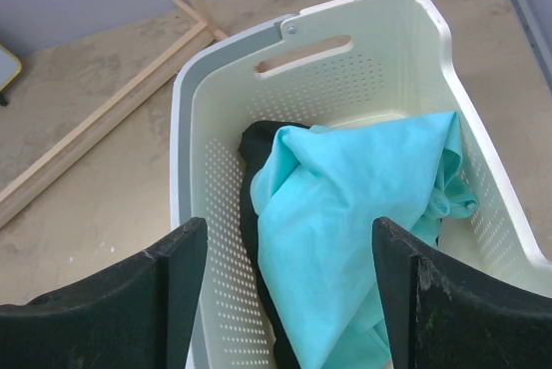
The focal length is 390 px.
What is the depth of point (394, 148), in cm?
33.7
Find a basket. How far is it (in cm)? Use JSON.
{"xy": [390, 72], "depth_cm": 45.8}
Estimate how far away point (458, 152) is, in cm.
34.9
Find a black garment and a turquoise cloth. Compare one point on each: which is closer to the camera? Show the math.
Black garment: pixel (256, 147), depth ≈ 47.6 cm
Turquoise cloth: pixel (326, 180), depth ≈ 34.4 cm
Comparison: 34.4 < 47.6
Answer: turquoise cloth
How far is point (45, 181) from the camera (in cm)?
63.7
